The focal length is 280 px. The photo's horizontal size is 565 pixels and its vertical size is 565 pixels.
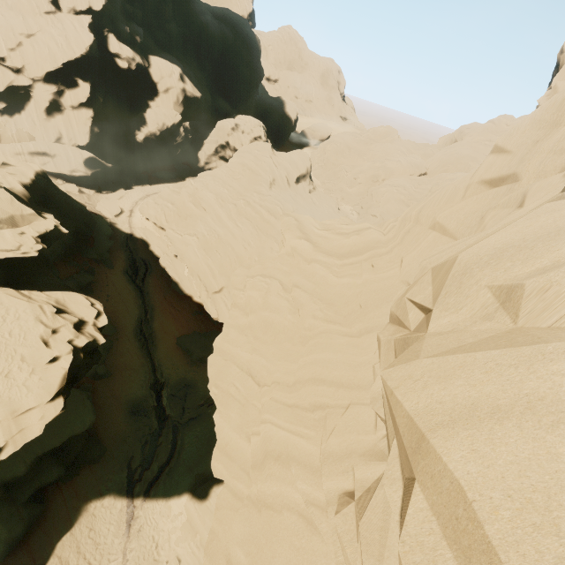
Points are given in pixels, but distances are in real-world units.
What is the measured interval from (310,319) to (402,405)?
33.6ft

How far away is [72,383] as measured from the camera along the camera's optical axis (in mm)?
13453

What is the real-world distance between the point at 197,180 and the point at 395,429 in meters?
43.4

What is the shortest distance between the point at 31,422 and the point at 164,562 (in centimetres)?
1771

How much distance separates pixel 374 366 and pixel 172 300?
33863mm

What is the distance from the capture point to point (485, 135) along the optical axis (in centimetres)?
5859

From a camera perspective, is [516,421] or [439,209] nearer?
[516,421]

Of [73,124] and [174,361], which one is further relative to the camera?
[73,124]

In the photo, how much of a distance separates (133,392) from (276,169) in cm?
3469

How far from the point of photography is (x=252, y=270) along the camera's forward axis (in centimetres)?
1672

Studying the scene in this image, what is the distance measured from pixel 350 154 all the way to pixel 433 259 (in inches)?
2929

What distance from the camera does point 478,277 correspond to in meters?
3.08

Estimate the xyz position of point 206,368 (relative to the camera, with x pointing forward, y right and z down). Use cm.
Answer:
(3350, -906, 1021)

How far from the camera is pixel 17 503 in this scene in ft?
64.1

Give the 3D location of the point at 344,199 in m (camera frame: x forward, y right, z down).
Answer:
(65.88, 14.51, -19.25)

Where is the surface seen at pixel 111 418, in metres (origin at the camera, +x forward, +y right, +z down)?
(26.91, -16.27, 12.91)

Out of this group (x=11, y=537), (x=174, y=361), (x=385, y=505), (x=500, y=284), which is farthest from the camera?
(x=174, y=361)

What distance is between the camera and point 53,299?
16.4 meters

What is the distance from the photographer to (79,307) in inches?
652

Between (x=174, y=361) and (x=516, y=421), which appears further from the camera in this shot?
(x=174, y=361)

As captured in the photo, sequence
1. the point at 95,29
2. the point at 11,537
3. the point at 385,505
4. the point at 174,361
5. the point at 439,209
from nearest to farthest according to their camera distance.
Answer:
the point at 385,505 → the point at 439,209 → the point at 11,537 → the point at 174,361 → the point at 95,29

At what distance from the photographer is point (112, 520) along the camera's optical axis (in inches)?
854

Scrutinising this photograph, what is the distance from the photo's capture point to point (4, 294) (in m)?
14.6
